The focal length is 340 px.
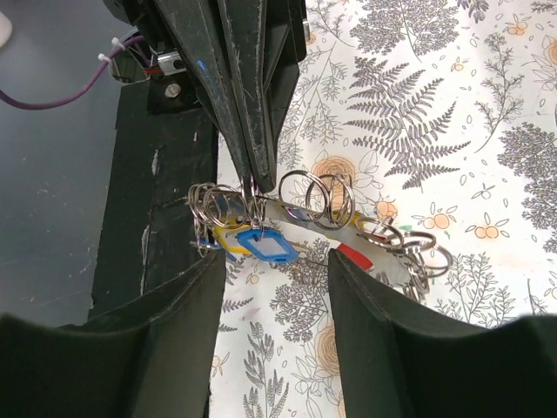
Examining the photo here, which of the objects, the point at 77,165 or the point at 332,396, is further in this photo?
the point at 77,165

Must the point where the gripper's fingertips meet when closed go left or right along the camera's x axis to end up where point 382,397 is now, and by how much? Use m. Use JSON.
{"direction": "right", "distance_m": 0.023}

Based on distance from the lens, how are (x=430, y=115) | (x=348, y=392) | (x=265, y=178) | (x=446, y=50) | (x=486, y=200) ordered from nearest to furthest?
1. (x=348, y=392)
2. (x=265, y=178)
3. (x=486, y=200)
4. (x=430, y=115)
5. (x=446, y=50)

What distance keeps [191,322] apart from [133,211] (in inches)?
11.41

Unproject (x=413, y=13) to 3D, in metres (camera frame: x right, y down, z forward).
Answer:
(0.142, -0.210, 0.356)

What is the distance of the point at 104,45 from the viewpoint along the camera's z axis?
0.47 meters

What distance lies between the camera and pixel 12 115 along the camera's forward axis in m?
0.46

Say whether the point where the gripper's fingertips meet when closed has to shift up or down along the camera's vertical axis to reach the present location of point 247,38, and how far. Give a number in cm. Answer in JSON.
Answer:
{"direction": "up", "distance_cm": 8.0}

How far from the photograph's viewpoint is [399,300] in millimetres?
90

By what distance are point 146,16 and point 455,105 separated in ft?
1.02

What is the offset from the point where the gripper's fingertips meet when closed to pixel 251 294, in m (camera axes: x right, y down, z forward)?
(-0.021, 0.050, 0.141)

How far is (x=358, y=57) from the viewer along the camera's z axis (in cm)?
35.2

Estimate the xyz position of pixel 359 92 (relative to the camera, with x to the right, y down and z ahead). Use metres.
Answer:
(0.080, -0.118, 0.336)

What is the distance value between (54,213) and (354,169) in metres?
0.33

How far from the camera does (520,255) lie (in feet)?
0.83

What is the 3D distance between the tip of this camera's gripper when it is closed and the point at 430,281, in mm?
164

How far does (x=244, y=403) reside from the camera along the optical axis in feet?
0.86

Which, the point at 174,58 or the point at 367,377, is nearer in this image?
the point at 367,377

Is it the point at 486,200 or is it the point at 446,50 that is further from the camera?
the point at 446,50

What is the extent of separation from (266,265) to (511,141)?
23.1 centimetres

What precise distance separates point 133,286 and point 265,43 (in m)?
0.26

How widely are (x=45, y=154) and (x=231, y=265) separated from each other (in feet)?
0.96

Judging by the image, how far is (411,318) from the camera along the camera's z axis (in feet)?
0.25

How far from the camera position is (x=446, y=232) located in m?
0.27

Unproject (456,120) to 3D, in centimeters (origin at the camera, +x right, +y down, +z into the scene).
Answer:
(15.8, -8.2, 30.2)

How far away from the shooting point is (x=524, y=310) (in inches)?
9.42

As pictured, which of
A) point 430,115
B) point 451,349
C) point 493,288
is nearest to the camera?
point 451,349
